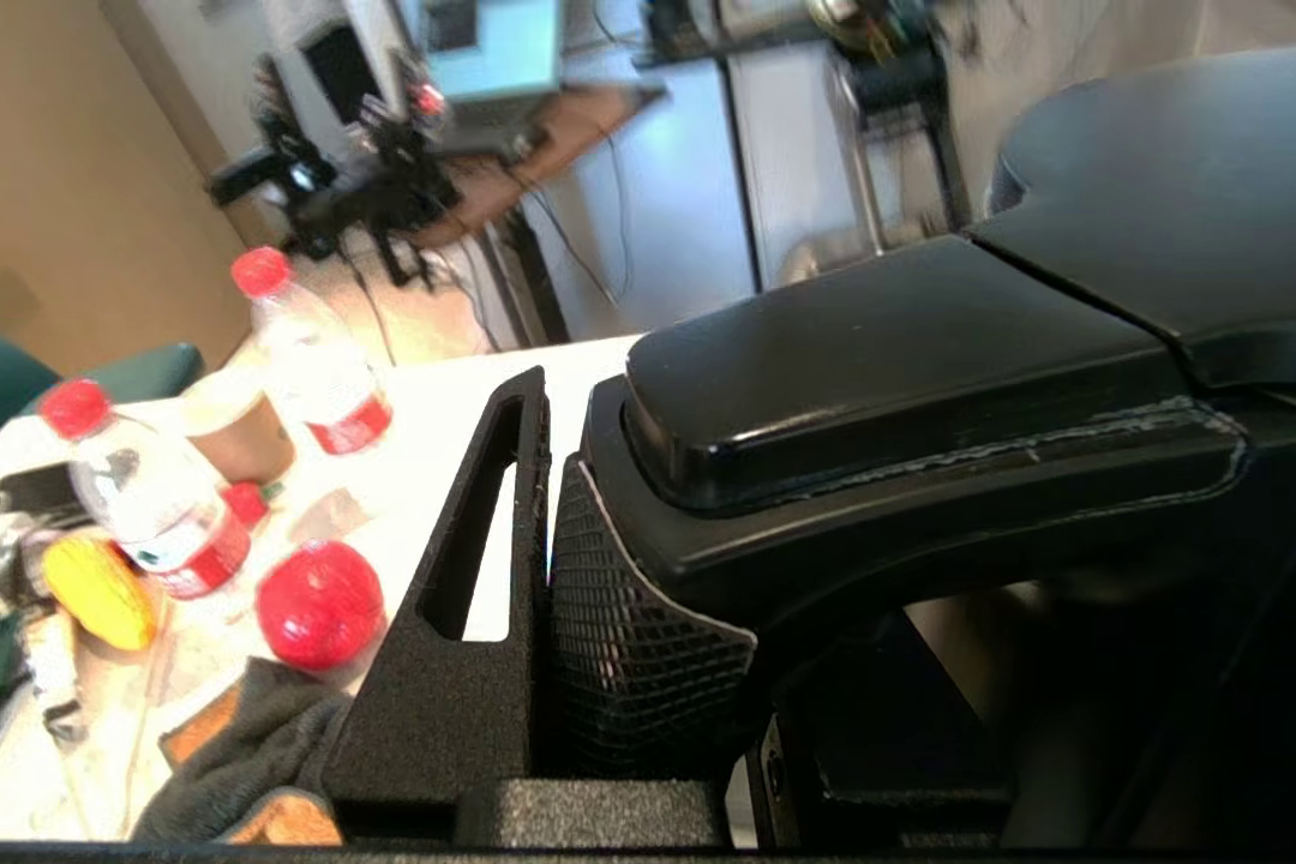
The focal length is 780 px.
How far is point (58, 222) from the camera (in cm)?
222.7
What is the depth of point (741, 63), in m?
1.62
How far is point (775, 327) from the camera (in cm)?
7.8
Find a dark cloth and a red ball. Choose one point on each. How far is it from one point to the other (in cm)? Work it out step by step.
Dark cloth: at (263, 754), depth ~ 43.6 cm
Red ball: at (322, 595), depth ~ 47.2 cm
Offset across the image ~ 8.5 cm
Depth offset = 47.2 - 43.6 = 3.6 cm
Straight-line distance = sqrt(offset across the image**2 + depth offset**2) = sqrt(8.5**2 + 3.6**2) = 9.2 cm
